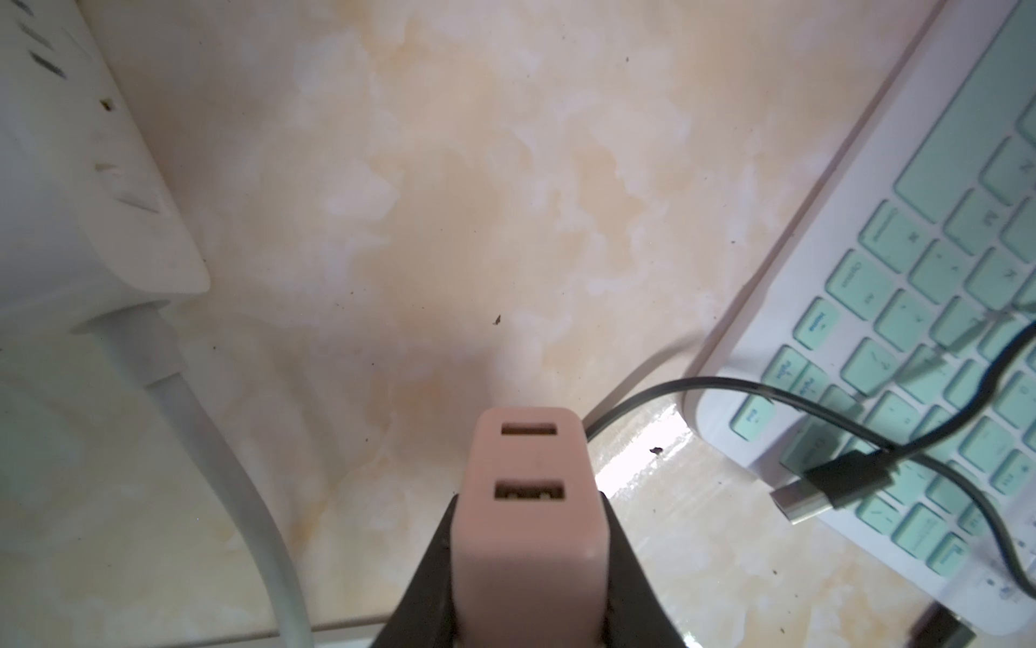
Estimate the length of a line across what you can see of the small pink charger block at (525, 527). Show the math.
Actual size ~ 2.5 cm
Edge pixels: (451, 527), (608, 527)
Apparent size = 608 - 451 = 157 px
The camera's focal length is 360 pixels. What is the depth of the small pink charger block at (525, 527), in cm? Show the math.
Depth = focal length * actual size / apparent size = 360 * 2.5 / 157 = 5.7 cm
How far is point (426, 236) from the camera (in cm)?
11.0
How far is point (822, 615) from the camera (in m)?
0.13
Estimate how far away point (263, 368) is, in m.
0.11
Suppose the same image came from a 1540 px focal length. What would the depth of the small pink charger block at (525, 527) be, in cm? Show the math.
Depth = focal length * actual size / apparent size = 1540 * 2.5 / 157 = 24.5 cm
